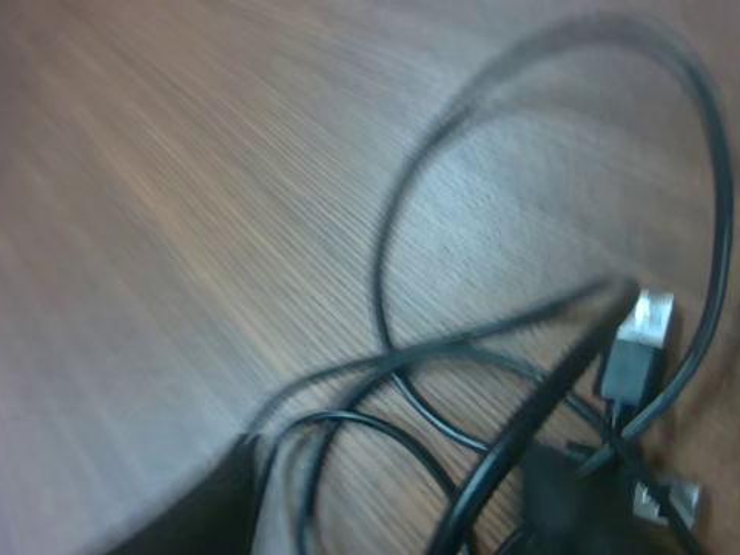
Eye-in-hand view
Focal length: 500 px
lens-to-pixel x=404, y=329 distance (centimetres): 16.1
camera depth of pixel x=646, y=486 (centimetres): 11.3
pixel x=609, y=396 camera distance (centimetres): 11.9
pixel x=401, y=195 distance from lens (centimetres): 17.3
